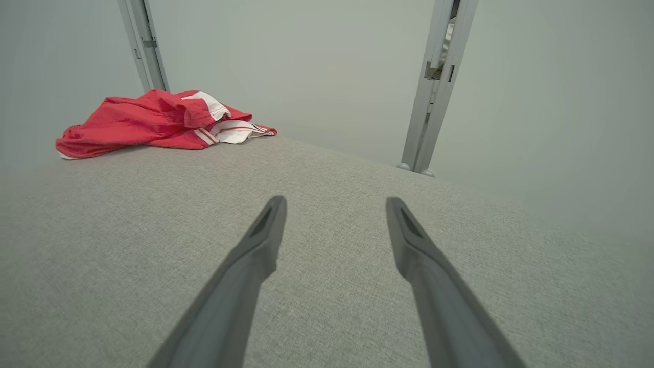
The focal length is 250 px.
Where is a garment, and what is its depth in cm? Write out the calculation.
Position in the image: (180, 120)
Edges: (161, 90), (166, 147)
Size in pixels = √((166 − 161)² + (147 − 90)²) = 57 px
True size ≈ 10.3 cm
Depth = focal length × true size / size in pixels = 250 × 10.3 / 57 = 45.2 cm
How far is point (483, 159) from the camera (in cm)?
60.9
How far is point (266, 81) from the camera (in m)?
0.793
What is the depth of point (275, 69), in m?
0.760
